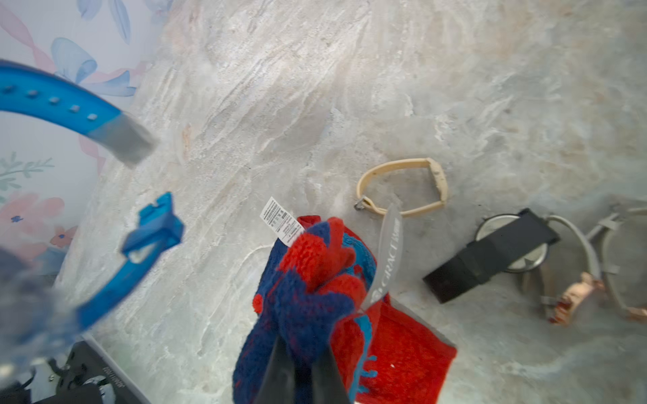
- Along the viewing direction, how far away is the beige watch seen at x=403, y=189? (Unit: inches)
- Its depth is about 8.5 inches.
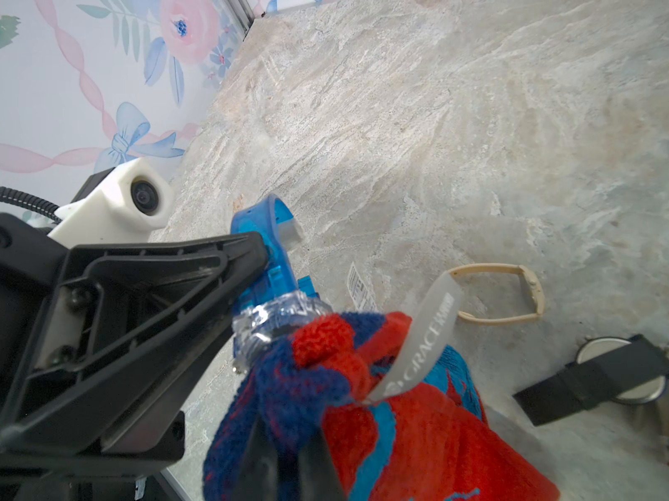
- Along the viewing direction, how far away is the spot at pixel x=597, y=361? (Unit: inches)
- Its depth is about 8.0 inches.
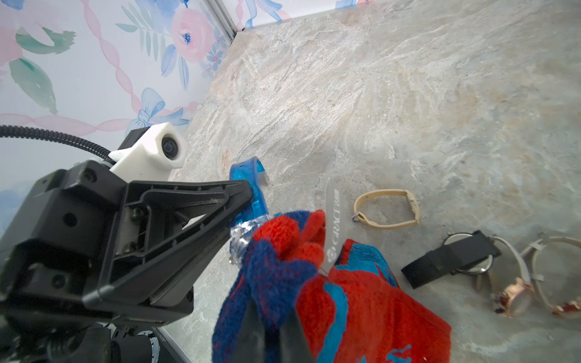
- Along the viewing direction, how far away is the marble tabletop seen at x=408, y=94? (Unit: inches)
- Its depth is about 12.7 inches.
